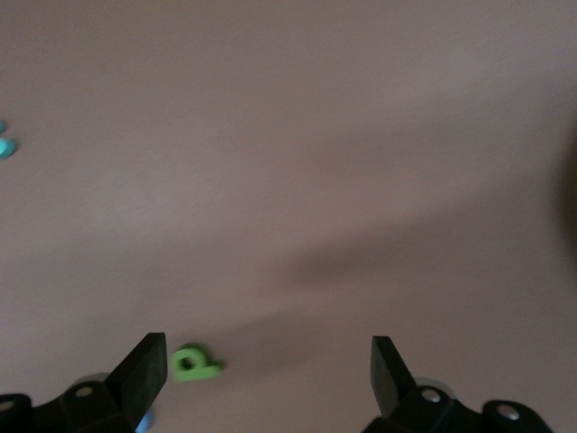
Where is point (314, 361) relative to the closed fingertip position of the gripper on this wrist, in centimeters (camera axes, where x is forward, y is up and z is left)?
(8.8, -4.0, -2.7)

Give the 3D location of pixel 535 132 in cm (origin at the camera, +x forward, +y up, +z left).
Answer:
(22.4, 5.7, -15.8)

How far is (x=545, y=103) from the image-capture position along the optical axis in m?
0.22

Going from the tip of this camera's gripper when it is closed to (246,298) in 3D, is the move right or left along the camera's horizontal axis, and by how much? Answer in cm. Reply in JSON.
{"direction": "left", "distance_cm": 2.2}

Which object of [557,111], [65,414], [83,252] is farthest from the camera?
[83,252]

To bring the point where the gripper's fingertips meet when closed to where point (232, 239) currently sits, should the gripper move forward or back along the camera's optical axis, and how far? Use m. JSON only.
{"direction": "forward", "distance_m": 0.080}

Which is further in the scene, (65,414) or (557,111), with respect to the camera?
(557,111)

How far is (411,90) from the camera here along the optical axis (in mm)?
225

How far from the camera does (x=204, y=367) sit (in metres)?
0.25

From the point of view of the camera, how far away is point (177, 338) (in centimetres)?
25.6

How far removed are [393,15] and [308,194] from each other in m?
0.12

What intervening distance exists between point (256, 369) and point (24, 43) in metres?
0.28

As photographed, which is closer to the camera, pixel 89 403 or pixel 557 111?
pixel 89 403

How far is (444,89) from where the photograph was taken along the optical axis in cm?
22.3

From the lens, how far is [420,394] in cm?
10.5

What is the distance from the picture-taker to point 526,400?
248mm

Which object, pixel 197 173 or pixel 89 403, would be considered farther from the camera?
pixel 197 173

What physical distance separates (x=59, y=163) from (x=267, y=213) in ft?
0.49

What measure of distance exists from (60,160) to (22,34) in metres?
0.09

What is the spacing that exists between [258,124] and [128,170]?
96 mm

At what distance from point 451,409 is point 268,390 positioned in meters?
0.18

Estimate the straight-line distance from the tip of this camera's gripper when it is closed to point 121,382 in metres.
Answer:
0.07

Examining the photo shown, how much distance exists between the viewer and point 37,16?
23.2 cm

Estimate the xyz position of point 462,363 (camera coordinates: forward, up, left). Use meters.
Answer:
(0.247, -0.102, -0.122)

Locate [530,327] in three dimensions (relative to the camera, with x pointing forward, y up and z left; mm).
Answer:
(241, -74, -166)

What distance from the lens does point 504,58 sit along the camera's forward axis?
219mm

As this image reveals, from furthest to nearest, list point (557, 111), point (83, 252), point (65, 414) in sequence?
point (83, 252), point (557, 111), point (65, 414)
